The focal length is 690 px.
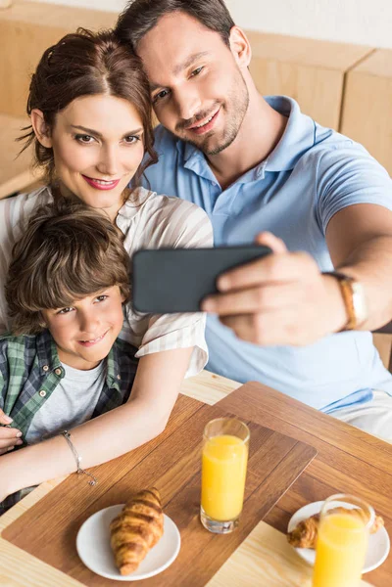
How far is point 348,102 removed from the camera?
9.28 ft

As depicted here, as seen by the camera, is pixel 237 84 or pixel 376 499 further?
pixel 237 84

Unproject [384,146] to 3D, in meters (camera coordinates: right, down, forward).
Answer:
(0.77, -0.60, 2.85)

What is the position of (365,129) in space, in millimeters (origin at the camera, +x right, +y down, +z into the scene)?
(691, -671, 2842)

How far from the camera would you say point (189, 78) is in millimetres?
1732

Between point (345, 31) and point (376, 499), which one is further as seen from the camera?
point (345, 31)

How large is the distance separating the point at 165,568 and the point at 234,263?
0.56 metres

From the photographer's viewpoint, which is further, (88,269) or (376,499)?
(88,269)

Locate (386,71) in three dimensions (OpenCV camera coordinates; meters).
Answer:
(0.76, -0.89, 2.78)

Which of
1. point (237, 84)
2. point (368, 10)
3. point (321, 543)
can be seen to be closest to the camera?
point (321, 543)

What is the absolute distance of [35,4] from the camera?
146 inches

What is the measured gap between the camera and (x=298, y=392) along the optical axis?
6.00ft

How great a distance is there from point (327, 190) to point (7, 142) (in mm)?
1991

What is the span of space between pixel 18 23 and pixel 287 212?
2.38 metres

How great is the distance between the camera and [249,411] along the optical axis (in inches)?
58.0

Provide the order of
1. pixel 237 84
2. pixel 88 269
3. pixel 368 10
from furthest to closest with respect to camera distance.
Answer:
pixel 368 10 → pixel 237 84 → pixel 88 269

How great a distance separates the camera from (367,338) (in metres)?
1.89

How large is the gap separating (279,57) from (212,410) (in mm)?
1993

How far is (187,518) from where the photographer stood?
1.19m

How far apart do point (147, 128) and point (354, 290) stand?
0.87 metres

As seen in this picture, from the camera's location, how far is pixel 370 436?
55.4 inches

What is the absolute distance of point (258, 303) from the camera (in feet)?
2.59

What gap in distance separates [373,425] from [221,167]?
2.60 ft
